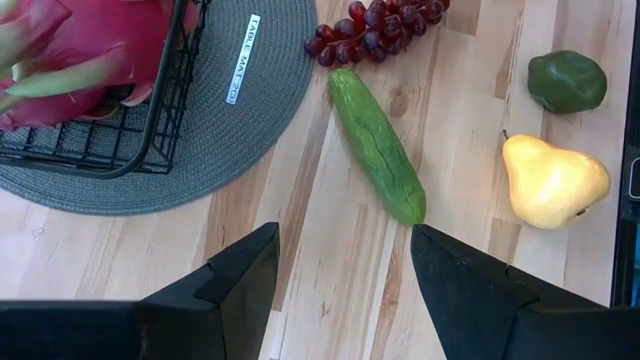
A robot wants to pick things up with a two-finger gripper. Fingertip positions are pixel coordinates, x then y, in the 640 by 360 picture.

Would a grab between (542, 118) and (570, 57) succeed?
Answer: Yes

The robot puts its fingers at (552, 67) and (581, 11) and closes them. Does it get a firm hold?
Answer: No

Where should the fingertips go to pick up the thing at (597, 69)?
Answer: [[527, 106], [559, 49]]

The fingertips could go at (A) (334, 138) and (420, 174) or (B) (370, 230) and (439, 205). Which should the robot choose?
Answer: A

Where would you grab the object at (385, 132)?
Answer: [[337, 162], [403, 132]]

